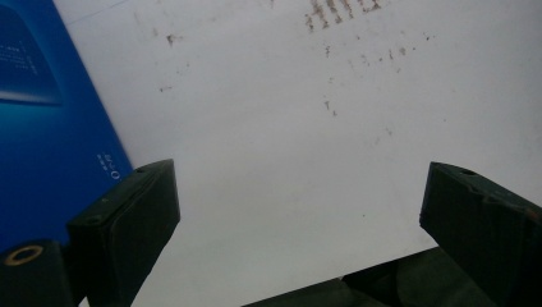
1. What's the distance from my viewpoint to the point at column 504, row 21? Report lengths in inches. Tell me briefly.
Looks like 8.9 inches.
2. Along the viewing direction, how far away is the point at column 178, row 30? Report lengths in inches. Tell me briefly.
It's 9.1 inches away.
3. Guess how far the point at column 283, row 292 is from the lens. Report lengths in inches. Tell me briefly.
Depth: 10.8 inches.
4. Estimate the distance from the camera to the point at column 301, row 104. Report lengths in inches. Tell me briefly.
The depth is 9.5 inches.
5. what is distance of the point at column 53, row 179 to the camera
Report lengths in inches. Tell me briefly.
It's roughly 6.6 inches from the lens.
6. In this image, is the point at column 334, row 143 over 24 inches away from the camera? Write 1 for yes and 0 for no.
0
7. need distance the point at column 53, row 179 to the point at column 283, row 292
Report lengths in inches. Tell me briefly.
It's about 8.5 inches.
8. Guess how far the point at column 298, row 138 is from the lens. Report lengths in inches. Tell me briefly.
I'd say 9.7 inches.
